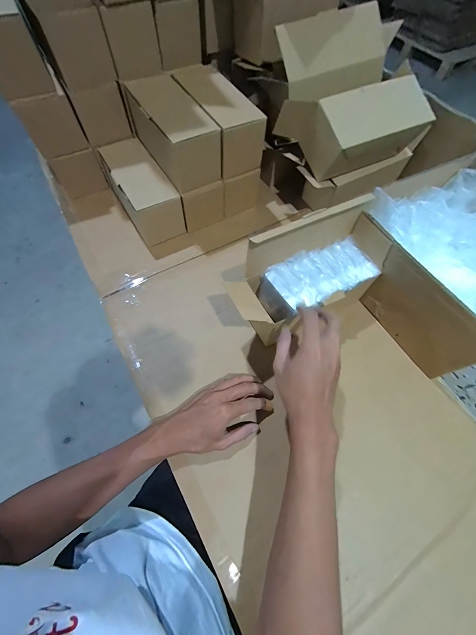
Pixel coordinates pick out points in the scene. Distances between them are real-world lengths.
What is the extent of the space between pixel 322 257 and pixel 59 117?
0.62m

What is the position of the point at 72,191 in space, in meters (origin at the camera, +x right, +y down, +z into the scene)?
(-0.425, -0.322, 0.677)

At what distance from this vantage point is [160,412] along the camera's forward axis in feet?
1.38

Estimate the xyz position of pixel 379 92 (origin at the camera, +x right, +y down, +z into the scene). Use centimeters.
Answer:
(25.1, -40.1, 47.1)

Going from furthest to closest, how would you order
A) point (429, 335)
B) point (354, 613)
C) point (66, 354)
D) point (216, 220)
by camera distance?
point (66, 354) > point (216, 220) > point (429, 335) > point (354, 613)

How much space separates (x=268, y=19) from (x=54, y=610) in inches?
35.22

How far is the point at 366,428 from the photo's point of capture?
41.1 centimetres

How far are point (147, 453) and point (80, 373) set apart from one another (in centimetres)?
109.6

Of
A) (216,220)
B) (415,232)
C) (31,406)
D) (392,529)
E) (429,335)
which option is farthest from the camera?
(31,406)

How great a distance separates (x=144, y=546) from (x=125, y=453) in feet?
0.47

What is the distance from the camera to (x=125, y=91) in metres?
0.54

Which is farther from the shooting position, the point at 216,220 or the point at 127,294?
the point at 216,220

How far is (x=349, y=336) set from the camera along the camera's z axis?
492 mm

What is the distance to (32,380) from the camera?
121.8 centimetres

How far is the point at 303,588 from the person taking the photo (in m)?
0.23

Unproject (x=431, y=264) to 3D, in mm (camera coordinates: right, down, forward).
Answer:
(348, -96, 476)

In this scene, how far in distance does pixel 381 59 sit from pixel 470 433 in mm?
718

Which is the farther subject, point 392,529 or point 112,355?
point 112,355

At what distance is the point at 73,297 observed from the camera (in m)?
1.42

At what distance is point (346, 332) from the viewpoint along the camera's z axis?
496mm

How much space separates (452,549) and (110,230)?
2.607ft

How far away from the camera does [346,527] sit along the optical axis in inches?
14.24

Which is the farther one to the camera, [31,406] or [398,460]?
[31,406]
